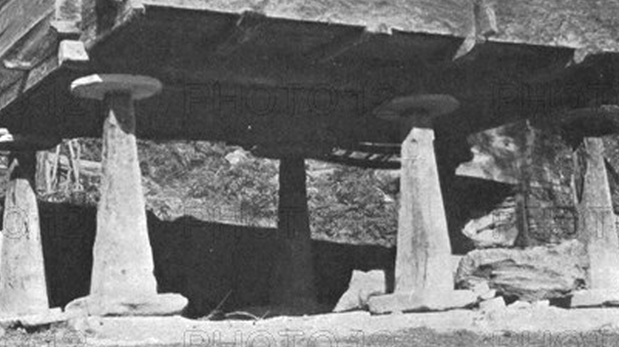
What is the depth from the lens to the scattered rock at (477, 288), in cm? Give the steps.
Opposite edges: (463, 278), (495, 297)
Actual span across the view ~ 35.9 cm
Span in pixels = sqrt((495 - 463)**2 + (297 - 278)**2) = 37 px
Focal length ~ 1320 px
Depth = focal length * actual span / span in pixels = 1320 * 35.9 / 37 = 1280.8 cm
